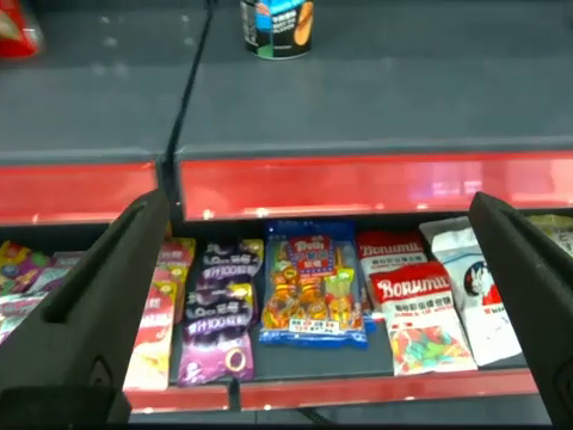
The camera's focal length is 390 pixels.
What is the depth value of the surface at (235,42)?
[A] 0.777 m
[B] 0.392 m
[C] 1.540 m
B
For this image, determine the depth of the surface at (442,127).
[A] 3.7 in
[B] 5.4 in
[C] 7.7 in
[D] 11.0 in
D
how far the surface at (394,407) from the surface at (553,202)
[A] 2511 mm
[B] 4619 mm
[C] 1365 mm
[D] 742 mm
D
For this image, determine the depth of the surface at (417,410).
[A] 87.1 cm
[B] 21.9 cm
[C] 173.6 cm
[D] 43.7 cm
A
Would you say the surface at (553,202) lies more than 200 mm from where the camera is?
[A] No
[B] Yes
B
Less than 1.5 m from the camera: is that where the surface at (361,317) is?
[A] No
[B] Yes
B
